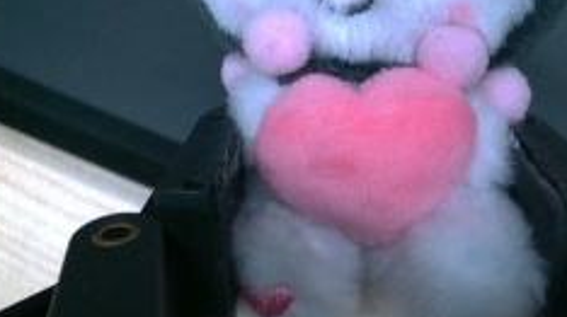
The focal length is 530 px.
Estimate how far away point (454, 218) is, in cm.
7.3
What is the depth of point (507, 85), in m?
0.081
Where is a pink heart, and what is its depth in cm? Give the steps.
Location: (364, 148)
Edge pixels: (279, 99), (455, 187)
Size in the image = sqrt((455 - 279)^2 + (187 - 99)^2) = 197 px
Actual size: about 2.7 cm
Distance from the camera = focal length * actual size / size in the image = 530 * 2.7 / 197 = 7.3 cm
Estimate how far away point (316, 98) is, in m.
0.069
